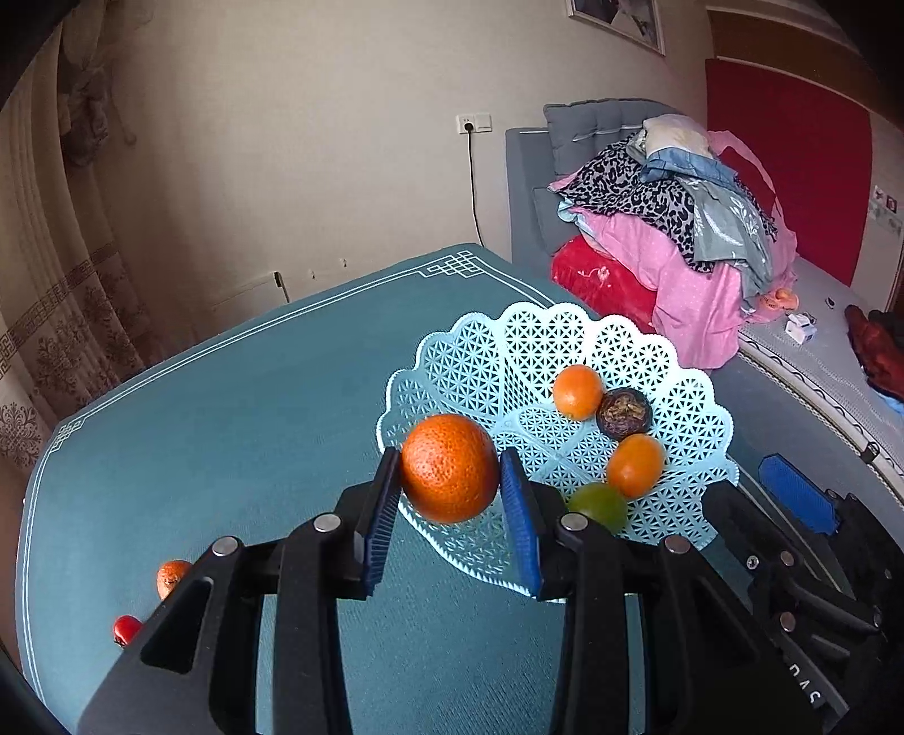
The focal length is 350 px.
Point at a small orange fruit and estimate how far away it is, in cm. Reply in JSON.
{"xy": [450, 463], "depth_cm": 10.7}
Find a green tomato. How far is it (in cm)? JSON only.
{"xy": [598, 501], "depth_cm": 16.3}
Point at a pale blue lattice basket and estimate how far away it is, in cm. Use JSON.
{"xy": [491, 371], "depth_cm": 26.5}
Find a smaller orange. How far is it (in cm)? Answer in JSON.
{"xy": [635, 468], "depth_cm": 17.6}
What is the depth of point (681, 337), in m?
0.99
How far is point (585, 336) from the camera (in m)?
0.26
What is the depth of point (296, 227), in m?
1.18
